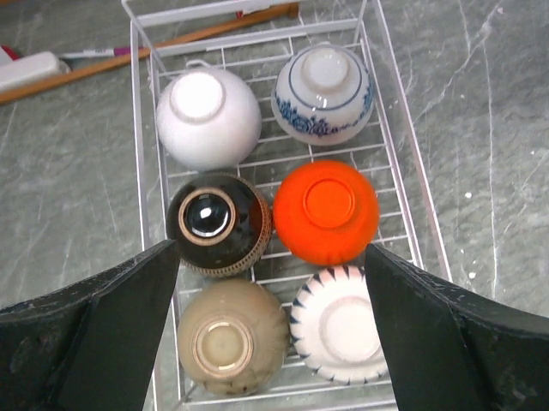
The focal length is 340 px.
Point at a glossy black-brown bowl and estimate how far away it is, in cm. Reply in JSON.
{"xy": [220, 223], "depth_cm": 30.7}
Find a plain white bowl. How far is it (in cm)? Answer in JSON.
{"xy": [208, 115], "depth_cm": 32.3}
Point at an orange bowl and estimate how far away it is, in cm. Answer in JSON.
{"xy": [324, 205], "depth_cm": 30.9}
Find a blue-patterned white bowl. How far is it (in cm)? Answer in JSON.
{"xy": [332, 324], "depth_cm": 29.1}
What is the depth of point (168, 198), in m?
0.425
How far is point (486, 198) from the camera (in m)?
0.400
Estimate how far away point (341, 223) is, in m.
0.307
